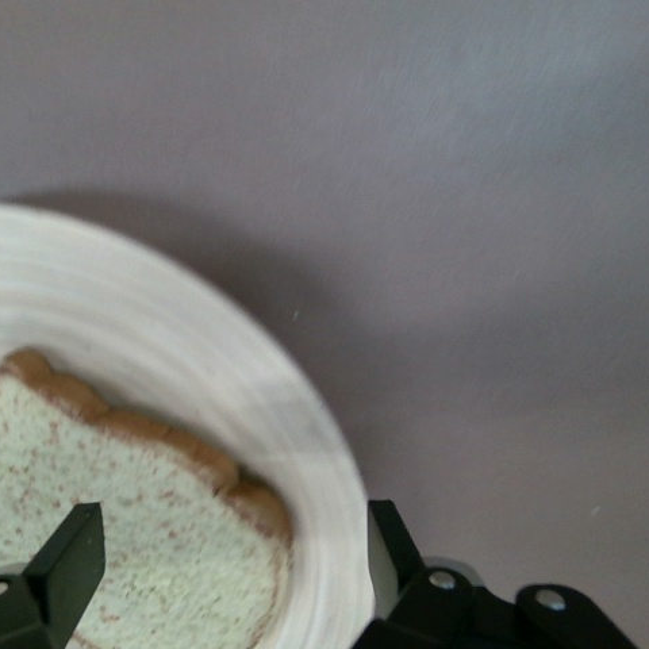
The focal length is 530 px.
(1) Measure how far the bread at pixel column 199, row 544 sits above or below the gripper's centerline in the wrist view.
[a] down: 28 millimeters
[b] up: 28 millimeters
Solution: a
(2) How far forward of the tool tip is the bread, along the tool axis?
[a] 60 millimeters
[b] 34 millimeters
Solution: b
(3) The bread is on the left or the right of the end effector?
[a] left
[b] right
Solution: a
